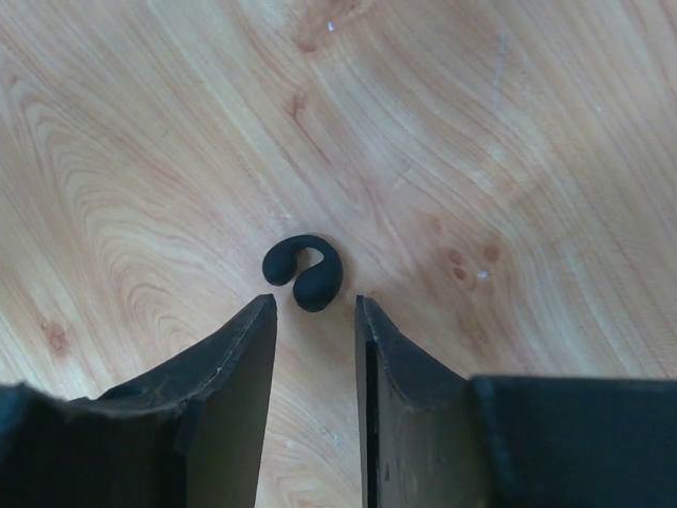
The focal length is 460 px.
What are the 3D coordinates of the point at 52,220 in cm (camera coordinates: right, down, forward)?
(-11.8, -1.4, 18.2)

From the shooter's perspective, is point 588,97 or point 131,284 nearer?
point 588,97

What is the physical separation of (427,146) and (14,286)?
7.17 inches

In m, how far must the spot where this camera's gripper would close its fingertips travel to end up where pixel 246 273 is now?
0.03

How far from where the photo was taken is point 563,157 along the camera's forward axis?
132 mm

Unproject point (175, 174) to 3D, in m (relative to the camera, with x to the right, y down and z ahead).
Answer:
(-0.060, -0.029, 0.165)

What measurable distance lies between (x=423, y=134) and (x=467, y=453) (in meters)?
0.12

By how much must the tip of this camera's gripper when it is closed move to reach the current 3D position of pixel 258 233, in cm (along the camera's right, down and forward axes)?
(-1.9, -2.4, 1.0)

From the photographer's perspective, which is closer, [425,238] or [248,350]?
[248,350]

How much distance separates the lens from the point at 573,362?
13.9 cm

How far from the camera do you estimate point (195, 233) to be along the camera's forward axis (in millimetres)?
166

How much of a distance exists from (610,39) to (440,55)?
0.151ft

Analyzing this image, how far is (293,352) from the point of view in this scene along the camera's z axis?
0.532 feet

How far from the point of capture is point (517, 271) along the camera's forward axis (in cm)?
13.9

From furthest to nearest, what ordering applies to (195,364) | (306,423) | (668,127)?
1. (306,423)
2. (668,127)
3. (195,364)

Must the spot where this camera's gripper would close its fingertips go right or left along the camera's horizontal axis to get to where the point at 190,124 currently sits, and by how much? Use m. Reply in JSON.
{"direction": "left", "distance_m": 0.044}

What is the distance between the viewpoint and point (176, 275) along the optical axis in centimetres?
17.0

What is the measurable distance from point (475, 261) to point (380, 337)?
0.177ft

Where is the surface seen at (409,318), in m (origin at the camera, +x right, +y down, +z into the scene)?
(0.023, 0.021, 0.150)

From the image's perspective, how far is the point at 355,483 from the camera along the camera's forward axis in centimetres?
16.2

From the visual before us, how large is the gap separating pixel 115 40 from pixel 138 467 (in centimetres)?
16.5

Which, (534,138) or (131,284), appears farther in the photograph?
(131,284)

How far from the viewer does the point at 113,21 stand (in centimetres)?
16.4

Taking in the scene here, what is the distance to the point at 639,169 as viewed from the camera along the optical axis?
12.8cm

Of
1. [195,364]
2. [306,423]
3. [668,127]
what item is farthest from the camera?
[306,423]

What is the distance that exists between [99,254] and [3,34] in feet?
0.32

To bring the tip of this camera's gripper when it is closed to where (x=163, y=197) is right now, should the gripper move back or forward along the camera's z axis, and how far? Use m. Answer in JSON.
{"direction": "forward", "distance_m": 0.018}
